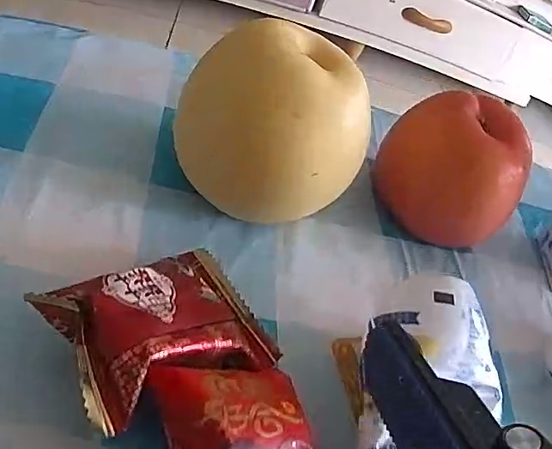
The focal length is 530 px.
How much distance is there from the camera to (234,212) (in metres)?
0.208

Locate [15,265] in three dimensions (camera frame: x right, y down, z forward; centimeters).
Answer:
(-9.0, 1.6, 16.8)

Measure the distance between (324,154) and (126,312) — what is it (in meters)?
0.091

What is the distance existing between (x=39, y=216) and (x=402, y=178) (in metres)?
0.158

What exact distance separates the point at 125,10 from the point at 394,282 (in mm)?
1188

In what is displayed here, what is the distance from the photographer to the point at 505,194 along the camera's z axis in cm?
22.7

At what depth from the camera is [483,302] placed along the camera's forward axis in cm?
24.2

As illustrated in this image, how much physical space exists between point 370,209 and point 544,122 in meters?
1.697

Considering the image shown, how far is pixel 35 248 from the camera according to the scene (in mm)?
175

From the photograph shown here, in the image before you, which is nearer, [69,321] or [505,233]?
[69,321]

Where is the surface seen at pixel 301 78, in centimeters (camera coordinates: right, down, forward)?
(1.0, -5.0, 18.0)

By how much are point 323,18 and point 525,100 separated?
0.690 metres

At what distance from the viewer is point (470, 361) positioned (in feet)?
0.539

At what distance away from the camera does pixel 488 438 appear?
0.078 m

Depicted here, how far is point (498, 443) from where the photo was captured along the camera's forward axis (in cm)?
7.6

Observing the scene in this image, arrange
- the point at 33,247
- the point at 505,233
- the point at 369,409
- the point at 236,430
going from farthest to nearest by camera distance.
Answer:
the point at 505,233
the point at 33,247
the point at 369,409
the point at 236,430

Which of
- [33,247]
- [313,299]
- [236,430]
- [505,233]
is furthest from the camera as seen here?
[505,233]

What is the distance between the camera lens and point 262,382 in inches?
6.16

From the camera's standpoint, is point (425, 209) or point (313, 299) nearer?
point (313, 299)

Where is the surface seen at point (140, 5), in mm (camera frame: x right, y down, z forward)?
(-334, -562, 1236)

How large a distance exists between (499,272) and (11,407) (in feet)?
0.771

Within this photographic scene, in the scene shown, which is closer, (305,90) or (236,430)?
(236,430)

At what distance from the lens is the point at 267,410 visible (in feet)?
0.477
